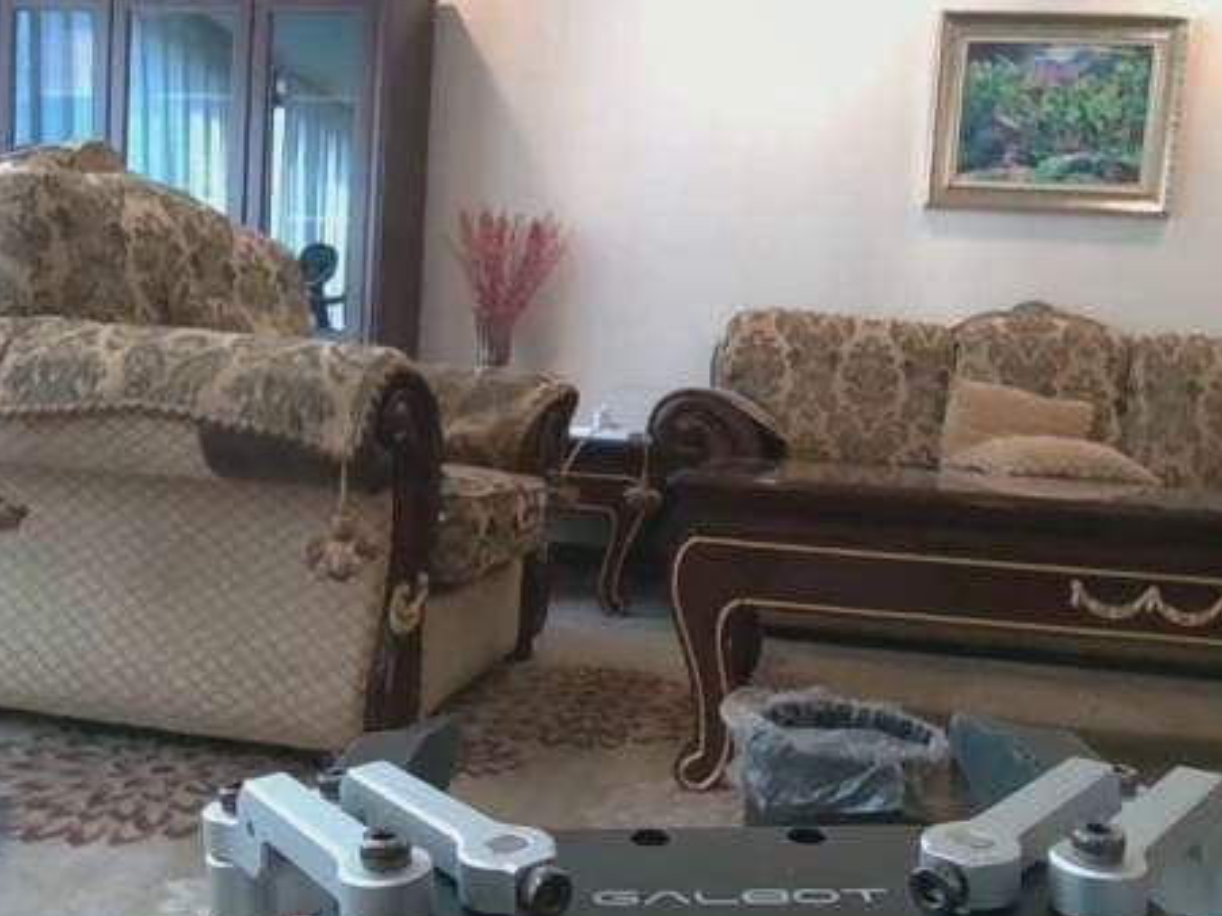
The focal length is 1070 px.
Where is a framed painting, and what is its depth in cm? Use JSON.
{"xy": [1058, 109], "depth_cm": 357.8}
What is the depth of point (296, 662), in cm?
162.5
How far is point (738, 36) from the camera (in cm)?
374.3
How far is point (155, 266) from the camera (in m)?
1.950
